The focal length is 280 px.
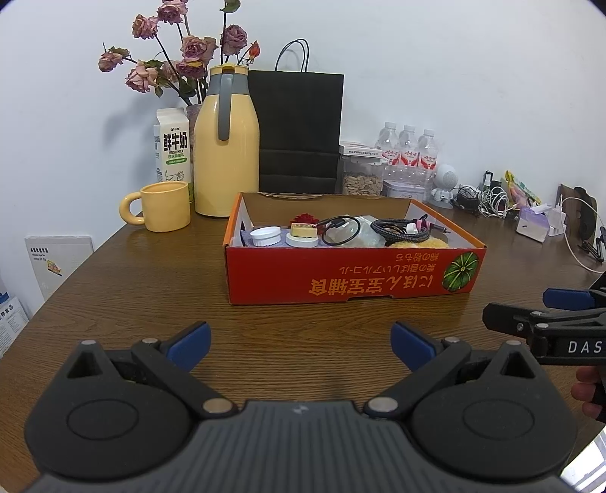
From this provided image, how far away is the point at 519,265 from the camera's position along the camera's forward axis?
1.457 feet

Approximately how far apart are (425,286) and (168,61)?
27.55 inches

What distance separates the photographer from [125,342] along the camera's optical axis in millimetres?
229

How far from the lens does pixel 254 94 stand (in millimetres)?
593

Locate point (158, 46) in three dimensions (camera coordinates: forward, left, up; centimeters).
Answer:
(57.0, 40.9, 59.2)

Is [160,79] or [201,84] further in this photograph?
[201,84]

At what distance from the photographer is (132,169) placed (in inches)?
28.59

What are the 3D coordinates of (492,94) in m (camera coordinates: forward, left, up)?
(0.683, -0.650, 0.540)

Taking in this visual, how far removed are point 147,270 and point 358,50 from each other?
753mm

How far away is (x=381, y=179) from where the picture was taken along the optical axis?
2.230 ft

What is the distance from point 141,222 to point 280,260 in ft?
1.17

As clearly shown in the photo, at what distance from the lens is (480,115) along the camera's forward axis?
0.72 m

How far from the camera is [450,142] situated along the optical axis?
2.501 ft

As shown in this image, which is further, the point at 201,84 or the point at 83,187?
the point at 83,187

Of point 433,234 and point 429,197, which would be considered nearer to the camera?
point 433,234

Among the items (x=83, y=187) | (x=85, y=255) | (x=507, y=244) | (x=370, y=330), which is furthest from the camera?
(x=85, y=255)

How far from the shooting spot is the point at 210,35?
0.58 m

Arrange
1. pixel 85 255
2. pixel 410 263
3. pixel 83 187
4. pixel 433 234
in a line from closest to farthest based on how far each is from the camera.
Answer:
1. pixel 410 263
2. pixel 433 234
3. pixel 83 187
4. pixel 85 255

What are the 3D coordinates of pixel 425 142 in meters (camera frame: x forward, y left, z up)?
(0.736, -0.368, 0.330)

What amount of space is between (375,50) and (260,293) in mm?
747

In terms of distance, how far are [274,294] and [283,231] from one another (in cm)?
14.0

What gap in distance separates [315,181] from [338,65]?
1.146ft

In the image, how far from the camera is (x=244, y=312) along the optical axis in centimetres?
29.3
